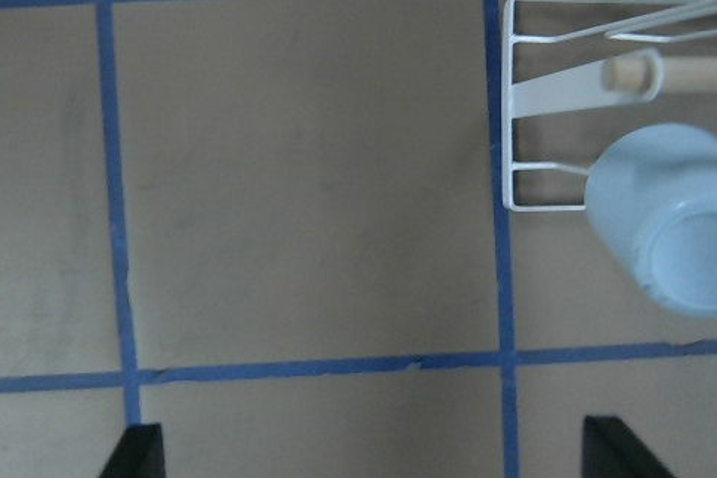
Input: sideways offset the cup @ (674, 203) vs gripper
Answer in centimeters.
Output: right by 13.2
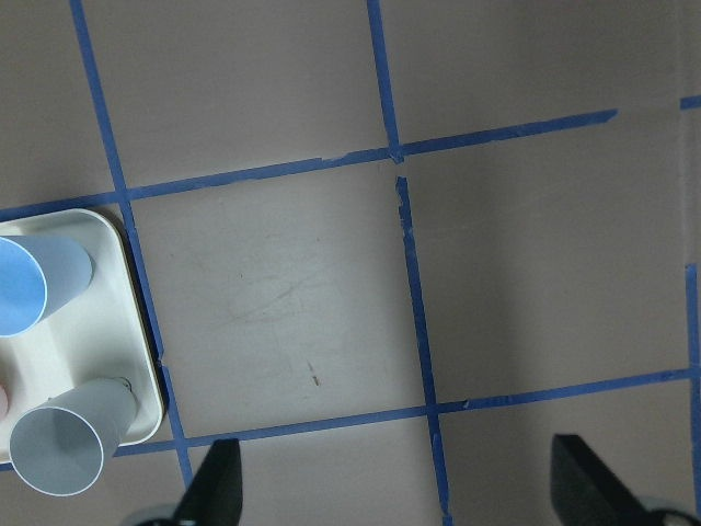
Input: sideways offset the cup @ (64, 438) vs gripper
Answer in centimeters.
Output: left by 26.8
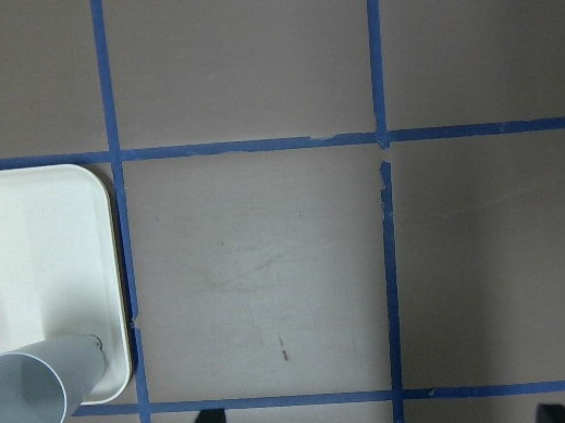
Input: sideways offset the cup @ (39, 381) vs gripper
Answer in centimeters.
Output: left by 28.1
